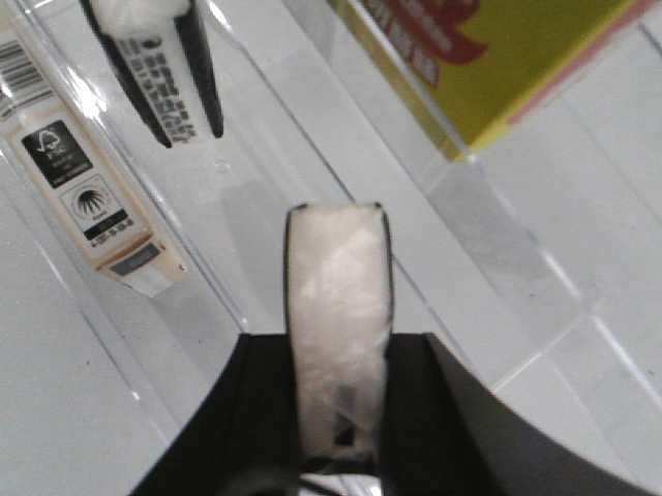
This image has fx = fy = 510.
Prompt: Say whether the surface at 537,225 is located less than 20 centimeters from the camera that shot this.
Response: no

Prompt: How far is the surface at 545,239 located from the surface at 349,124?
Response: 13.0 centimeters

Prompt: Tell me the distance from the viewpoint to the surface at 349,124.
Response: 29.2 centimeters

